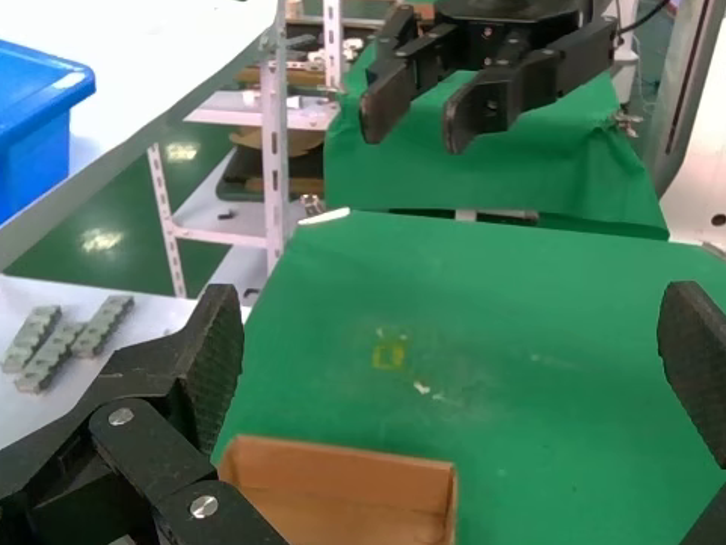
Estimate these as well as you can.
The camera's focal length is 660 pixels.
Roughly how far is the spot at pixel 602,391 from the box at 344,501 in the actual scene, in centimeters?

28 cm

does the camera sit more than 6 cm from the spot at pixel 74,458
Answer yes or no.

Yes

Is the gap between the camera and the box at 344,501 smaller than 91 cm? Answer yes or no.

Yes

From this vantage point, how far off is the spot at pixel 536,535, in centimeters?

51 cm

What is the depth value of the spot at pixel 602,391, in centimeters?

63 cm

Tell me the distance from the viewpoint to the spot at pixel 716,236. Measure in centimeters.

188 cm

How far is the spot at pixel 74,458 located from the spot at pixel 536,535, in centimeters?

47 cm

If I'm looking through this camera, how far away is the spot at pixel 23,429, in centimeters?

75 cm

